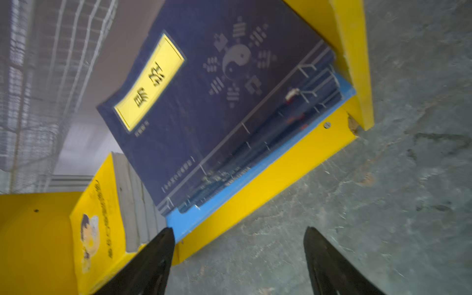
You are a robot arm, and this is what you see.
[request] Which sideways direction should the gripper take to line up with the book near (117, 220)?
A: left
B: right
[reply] A
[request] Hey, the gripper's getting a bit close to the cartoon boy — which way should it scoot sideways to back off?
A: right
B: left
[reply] A
